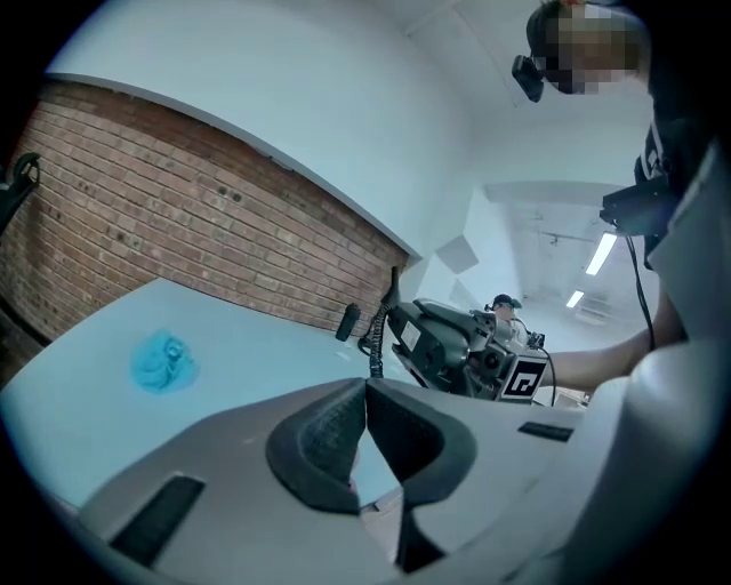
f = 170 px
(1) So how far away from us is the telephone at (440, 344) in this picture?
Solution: approximately 15.1 cm
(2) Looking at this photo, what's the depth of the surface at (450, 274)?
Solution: approximately 123.6 cm
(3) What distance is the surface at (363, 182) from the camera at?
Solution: approximately 75.3 cm
